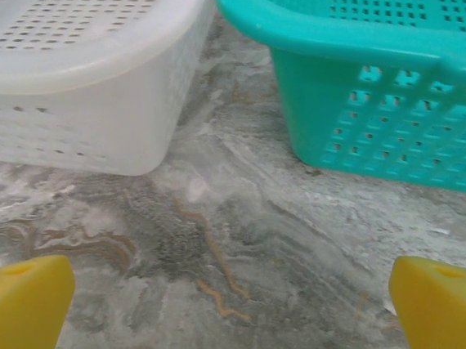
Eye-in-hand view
[request] how far left-right is the teal basket seen at (374, 39) relative to the hand
(in millimetres) Number only. Count left as positive.
[reply] -35
[request] What's the left-right and up-down distance between where the gripper is pointing and the white basket seen at (80, 47) (millimetres)? Number only. Use signs: + is left and down.
[reply] 37, -62
[request] Determine the axial distance between the fingertips and the teal basket seen at (374, 39). (in millimetres) Number only.
[reply] 13
[request] How far in front of the end effector tip, along its axis, is the white basket seen at (80, 47) (millimetres)? Number only.
[reply] 12
[request] Determine the vertical component, in the gripper camera image, of the teal basket seen at (374, 39)'s offset from the gripper's pointing line. (in millimetres) Number only. Count down as positive.
[reply] -63
